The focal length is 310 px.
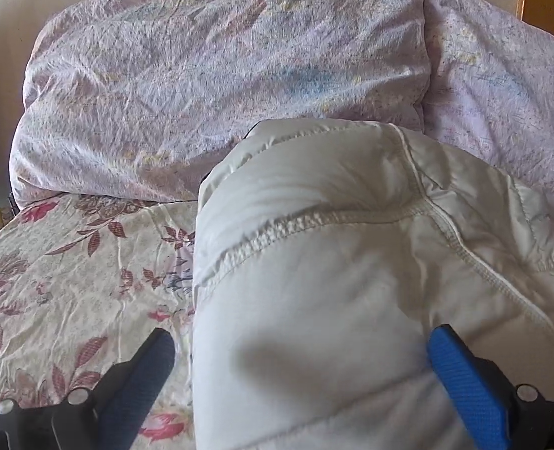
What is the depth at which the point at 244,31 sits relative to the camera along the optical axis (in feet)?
0.997

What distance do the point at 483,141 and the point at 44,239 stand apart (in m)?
0.560

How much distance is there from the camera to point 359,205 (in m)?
0.146

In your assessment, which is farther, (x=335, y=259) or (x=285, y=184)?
(x=285, y=184)

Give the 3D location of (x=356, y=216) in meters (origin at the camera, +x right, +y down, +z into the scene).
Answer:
(0.038, -0.004, 0.140)

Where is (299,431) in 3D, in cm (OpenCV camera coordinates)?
(0.6, 7.0, 8.7)

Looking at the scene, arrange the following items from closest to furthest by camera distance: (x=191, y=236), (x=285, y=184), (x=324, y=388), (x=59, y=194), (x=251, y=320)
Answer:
(x=324, y=388) → (x=251, y=320) → (x=285, y=184) → (x=191, y=236) → (x=59, y=194)

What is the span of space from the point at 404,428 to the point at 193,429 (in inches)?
5.37

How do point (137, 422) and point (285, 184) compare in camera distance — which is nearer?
point (137, 422)

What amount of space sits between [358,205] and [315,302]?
57 millimetres

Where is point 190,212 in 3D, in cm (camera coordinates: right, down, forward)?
(-9.9, -1.5, 33.8)

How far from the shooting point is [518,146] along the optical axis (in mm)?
291

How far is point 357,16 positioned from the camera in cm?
28.3

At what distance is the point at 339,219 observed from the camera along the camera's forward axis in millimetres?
138

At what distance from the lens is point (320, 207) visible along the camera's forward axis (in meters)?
0.144

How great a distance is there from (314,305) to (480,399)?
0.070 meters

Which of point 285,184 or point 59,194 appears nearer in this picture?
point 285,184

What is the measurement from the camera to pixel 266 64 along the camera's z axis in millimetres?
305

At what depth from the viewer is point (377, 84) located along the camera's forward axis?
29.2 centimetres

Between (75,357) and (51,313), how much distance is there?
6.3 cm

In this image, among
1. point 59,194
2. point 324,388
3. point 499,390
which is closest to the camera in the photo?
point 499,390

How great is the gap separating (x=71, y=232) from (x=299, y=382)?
0.344 meters

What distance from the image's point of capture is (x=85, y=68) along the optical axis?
32.7 cm
